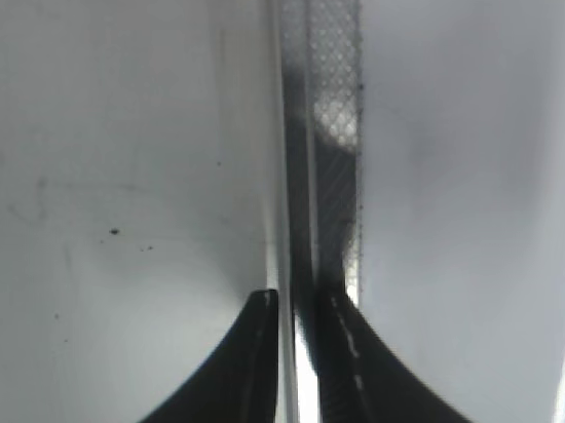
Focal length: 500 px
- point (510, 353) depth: 126 mm
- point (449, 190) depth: 109 mm
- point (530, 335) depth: 124 mm
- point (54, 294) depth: 110 mm
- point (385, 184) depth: 107 mm
